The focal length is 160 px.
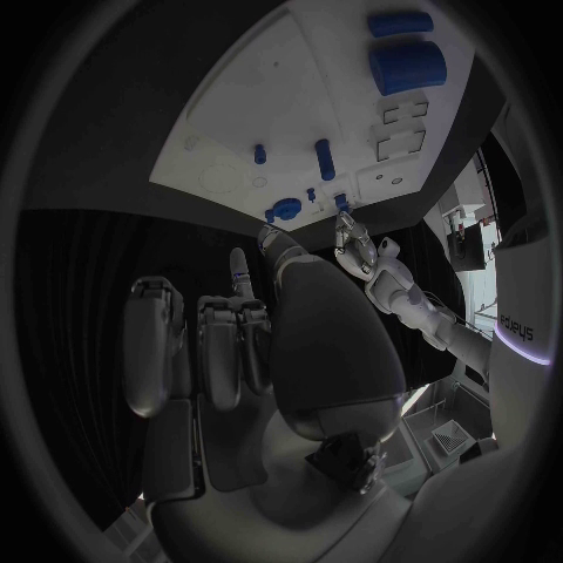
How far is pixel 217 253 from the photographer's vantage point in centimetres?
81.9

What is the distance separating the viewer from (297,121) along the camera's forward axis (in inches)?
4.82

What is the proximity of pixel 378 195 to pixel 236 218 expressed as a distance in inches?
13.11

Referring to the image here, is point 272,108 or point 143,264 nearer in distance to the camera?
point 272,108

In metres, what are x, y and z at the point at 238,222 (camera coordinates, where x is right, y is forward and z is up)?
(-0.095, 0.368, 0.114)

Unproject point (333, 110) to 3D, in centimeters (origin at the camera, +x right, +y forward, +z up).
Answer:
(5.3, 11.1, 13.0)

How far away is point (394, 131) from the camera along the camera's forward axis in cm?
12.1

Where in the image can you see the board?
[293,82]

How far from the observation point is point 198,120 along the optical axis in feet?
0.325

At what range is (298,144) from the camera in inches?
5.95

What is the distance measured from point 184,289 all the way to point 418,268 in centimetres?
174.4

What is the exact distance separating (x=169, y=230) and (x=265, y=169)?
2.521ft

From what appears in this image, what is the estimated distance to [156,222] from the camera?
2.205 feet

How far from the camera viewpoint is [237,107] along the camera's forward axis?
99mm

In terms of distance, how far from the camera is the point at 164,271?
0.652m

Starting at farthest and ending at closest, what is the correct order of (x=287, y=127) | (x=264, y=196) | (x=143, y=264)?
1. (x=143, y=264)
2. (x=264, y=196)
3. (x=287, y=127)

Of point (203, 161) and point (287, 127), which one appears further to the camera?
point (203, 161)

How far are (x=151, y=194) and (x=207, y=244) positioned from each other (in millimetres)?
638
